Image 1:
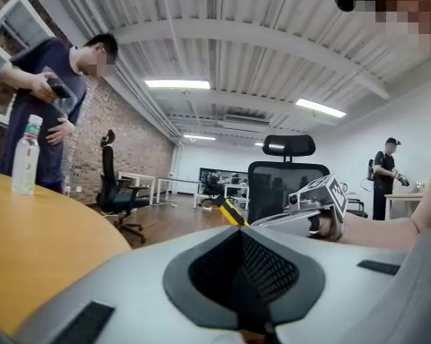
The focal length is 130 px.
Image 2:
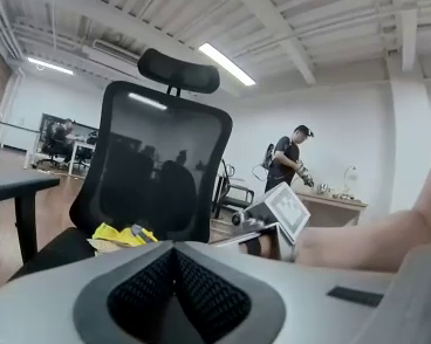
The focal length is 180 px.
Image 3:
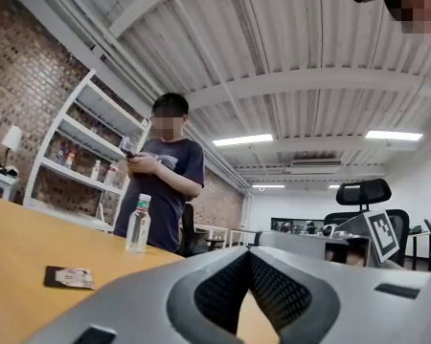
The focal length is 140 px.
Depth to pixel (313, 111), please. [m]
2.13m
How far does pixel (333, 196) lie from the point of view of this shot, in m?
3.85m
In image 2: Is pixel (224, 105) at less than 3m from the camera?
no
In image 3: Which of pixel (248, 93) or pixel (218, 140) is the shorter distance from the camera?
pixel (248, 93)
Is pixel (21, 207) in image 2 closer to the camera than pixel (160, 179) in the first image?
yes
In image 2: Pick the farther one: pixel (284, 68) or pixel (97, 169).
pixel (284, 68)
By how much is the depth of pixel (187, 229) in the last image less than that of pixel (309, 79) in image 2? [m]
1.20m
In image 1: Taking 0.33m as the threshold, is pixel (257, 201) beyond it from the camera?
yes
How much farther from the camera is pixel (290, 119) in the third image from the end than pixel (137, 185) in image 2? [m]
3.11m
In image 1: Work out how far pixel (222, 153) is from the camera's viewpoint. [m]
5.05m
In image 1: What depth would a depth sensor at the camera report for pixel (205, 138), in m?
4.95m
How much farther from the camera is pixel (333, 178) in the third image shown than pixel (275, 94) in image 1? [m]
1.14m
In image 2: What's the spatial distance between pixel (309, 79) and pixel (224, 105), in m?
1.97m
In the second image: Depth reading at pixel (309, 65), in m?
2.69m
